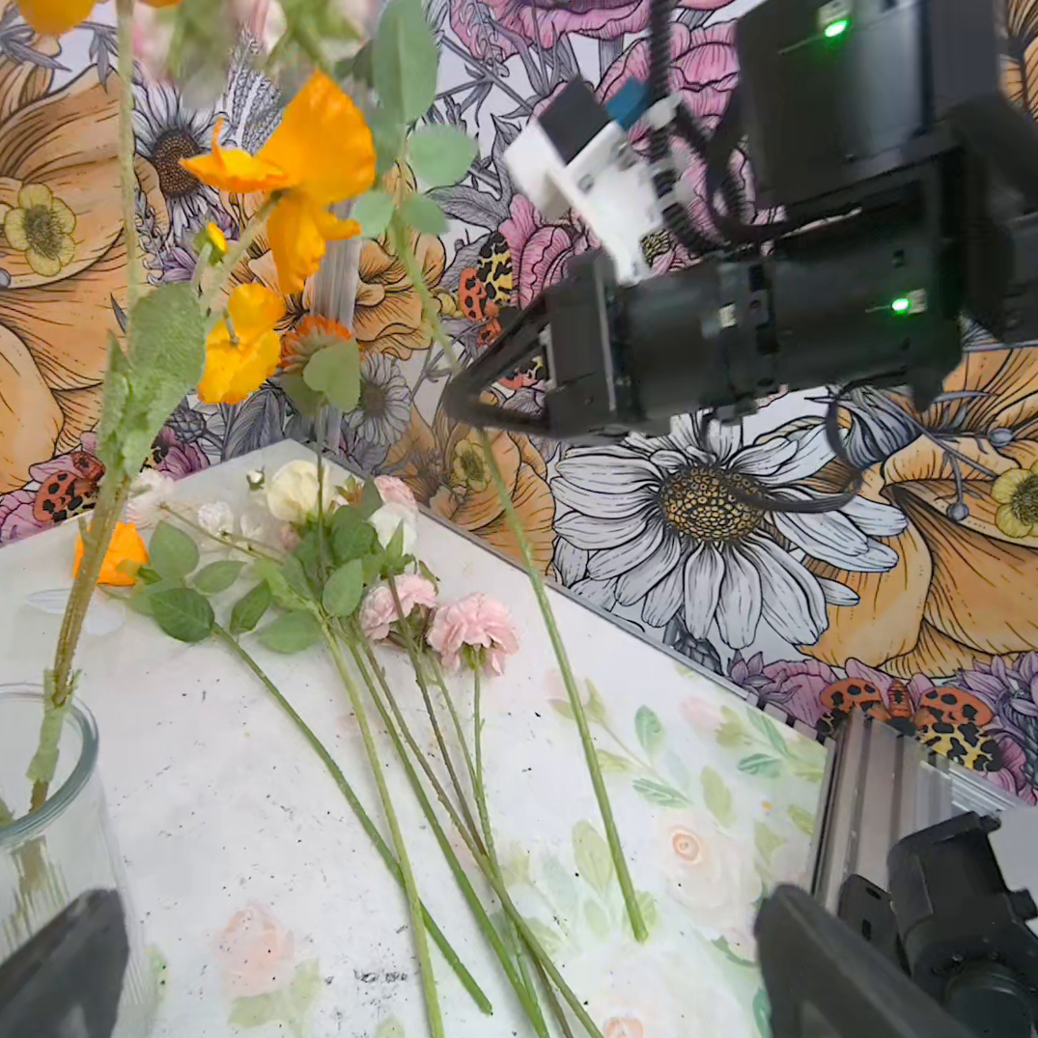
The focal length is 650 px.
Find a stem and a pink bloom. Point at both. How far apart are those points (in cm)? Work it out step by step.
Stem: pixel (219, 630), depth ≈ 55.8 cm
Pink bloom: pixel (470, 625), depth ≈ 56.3 cm
Difference in the image plane ≈ 21.5 cm
Depth difference = 56.3 − 55.8 = 0.5 cm
Straight-line distance = √(difference in the image plane² + depth difference²) = √(21.5² + 0.5²) = 21.5 cm
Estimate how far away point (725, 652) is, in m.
0.722
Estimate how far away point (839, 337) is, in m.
0.235
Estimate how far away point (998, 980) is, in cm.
32.4
